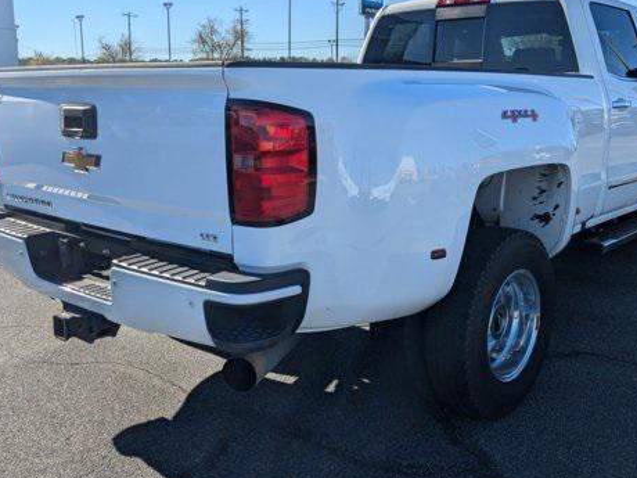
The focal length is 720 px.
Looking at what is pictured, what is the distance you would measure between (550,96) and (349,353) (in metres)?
1.87

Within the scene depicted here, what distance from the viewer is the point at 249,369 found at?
2.87m

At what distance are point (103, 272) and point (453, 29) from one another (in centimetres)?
312

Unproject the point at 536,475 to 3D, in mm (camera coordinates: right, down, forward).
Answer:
(916, 994, 3015)

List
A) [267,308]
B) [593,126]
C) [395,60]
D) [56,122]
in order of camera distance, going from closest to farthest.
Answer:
[267,308]
[56,122]
[593,126]
[395,60]

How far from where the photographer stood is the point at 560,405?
143 inches

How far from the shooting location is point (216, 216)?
2662 mm

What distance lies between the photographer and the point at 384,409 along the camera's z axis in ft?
11.9

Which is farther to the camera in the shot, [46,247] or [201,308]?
[46,247]

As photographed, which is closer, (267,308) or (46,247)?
(267,308)

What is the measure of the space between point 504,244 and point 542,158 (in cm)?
53

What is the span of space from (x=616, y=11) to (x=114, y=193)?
12.6ft

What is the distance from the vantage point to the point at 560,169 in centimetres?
386

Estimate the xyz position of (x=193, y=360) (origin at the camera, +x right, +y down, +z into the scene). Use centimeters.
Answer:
(-73, 71, 426)

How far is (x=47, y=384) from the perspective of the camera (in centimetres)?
395

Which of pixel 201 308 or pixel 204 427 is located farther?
pixel 204 427

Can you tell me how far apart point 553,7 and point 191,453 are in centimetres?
345

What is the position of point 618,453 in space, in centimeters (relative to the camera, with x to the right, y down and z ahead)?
(133, 95, 317)

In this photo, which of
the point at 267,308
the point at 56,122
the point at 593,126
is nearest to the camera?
the point at 267,308

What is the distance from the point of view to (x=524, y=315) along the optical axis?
3.68 metres

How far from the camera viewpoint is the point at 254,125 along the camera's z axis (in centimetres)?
250

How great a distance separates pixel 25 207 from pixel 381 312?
75.8 inches

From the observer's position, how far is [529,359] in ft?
11.9
